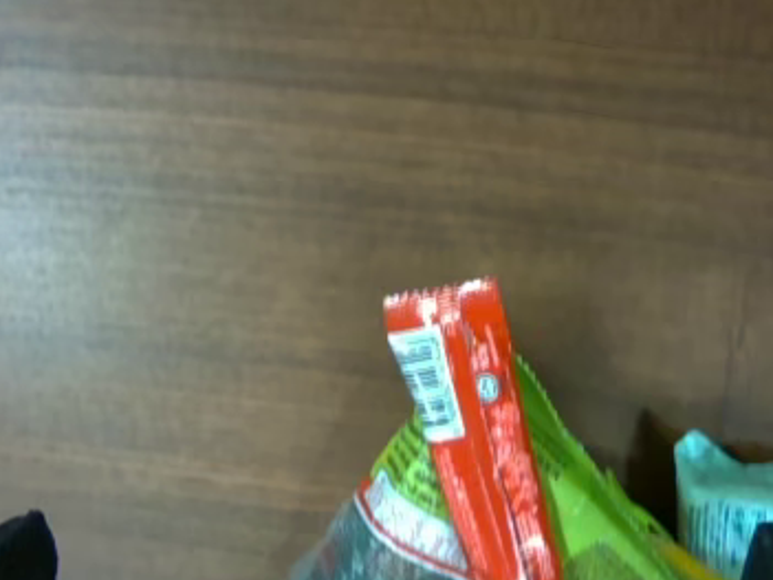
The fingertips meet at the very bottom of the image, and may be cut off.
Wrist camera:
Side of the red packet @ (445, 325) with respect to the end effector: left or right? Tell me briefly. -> For the red packet @ (445, 325), it's right.
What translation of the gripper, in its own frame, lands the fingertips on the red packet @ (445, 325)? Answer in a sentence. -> The gripper should go 1.3 centimeters right, 2.1 centimeters down and 10.9 centimeters forward.
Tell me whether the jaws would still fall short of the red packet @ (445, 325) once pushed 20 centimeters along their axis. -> No
